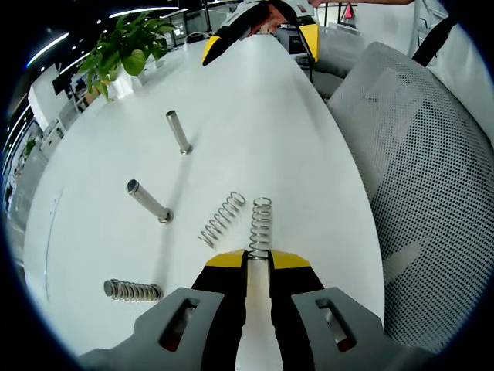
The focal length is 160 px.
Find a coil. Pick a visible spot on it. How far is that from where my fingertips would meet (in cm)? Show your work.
Where the fingertips would meet: pixel (258, 257), depth ≈ 11.6 cm
Coil: pixel (259, 245), depth ≈ 12.7 cm
Forward = object depth - fingertip depth = 12.7 - 11.6 = 1.1 cm
Right of the fingertips ≈ 0.2 cm
Down from the fingertips ≈ -0.6 cm
Straight-line distance = √(forward² + right² + down²) = √(1.1² + 0.2² + (-0.6)²) = 1.3 cm
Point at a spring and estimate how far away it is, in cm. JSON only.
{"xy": [218, 224], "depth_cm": 13.9}
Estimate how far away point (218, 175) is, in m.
0.169
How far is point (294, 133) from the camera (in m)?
0.203
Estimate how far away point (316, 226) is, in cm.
13.5
